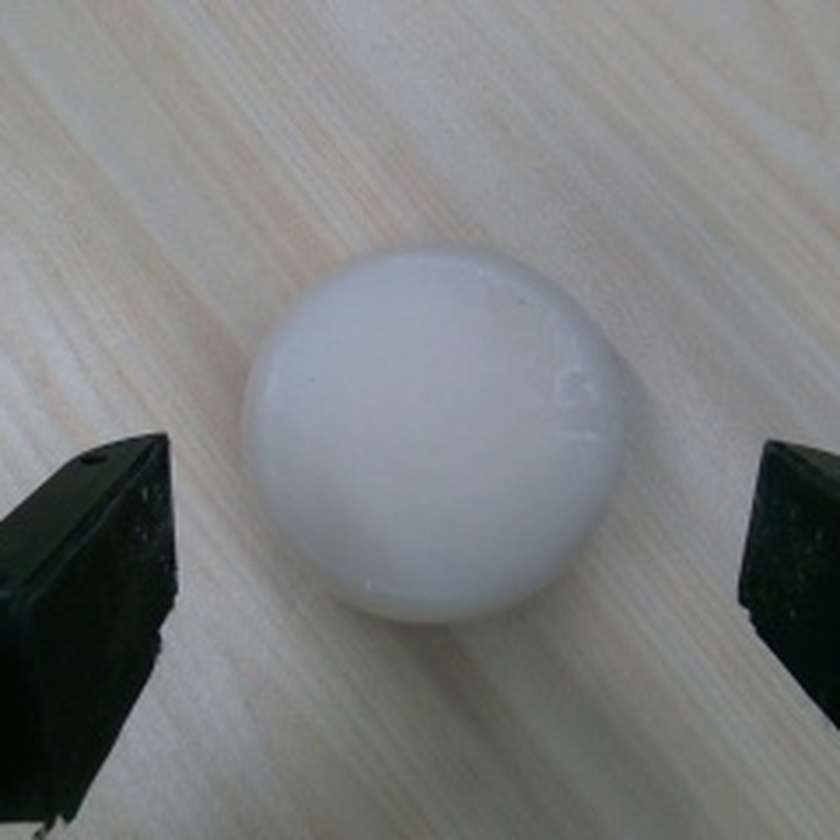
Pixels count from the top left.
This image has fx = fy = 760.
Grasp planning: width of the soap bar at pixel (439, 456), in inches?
approximately 2.5 inches
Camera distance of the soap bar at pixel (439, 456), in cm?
approximately 12.1 centimetres
